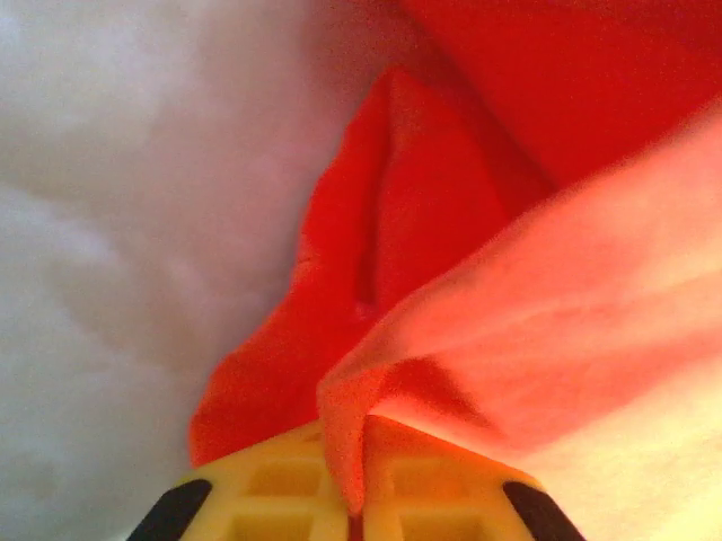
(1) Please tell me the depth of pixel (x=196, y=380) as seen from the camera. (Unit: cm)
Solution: About 8.6 cm from the camera.
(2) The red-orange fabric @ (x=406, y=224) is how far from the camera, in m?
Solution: Depth: 0.099 m.
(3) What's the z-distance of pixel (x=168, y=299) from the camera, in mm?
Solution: I'd estimate 80 mm.
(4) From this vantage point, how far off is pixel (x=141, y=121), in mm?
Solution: About 73 mm.
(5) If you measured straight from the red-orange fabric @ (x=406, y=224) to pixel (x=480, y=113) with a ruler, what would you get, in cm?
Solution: About 3.6 cm apart.
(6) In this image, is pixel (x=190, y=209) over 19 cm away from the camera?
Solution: Nope.
